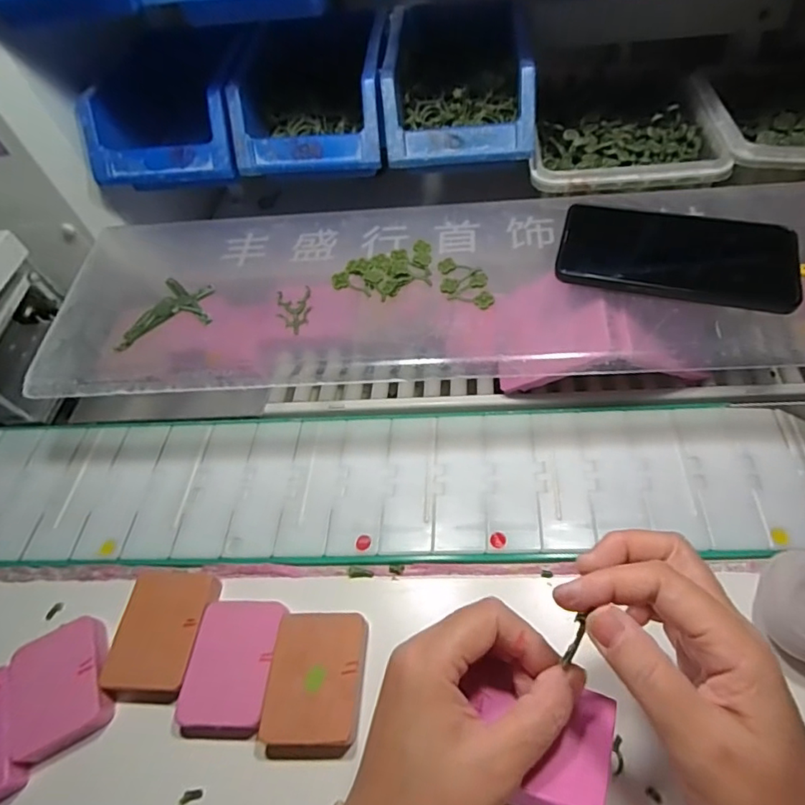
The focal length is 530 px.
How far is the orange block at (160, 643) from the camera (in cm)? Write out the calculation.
Edge pixels: (182, 571), (131, 701)
Real span ≈ 9.3 cm
Apparent span = √((182 − 131)² + (701 − 571)²) = 140 px
Depth = focal length × real span / apparent span = 530 × 9.3 / 140 = 35.2 cm
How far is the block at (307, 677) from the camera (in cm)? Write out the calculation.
Edge pixels: (321, 613), (305, 759)
Real span ≈ 9.0 cm
Apparent span = √((321 − 305)² + (759 − 613)²) = 147 px
Depth = focal length × real span / apparent span = 530 × 9.0 / 147 = 32.4 cm
